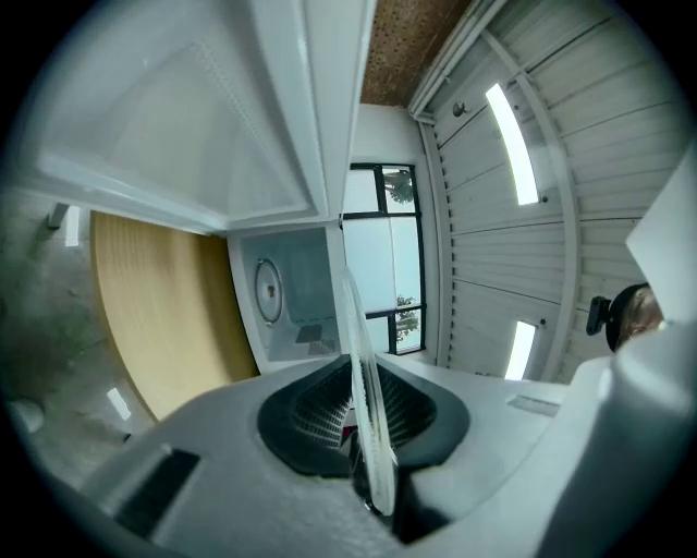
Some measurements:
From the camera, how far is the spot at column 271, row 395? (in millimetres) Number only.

60

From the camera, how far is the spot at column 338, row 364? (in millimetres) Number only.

91

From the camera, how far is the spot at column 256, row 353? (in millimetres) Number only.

325

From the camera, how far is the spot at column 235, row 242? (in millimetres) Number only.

296

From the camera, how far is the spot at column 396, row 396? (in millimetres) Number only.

74

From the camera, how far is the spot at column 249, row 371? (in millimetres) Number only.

325

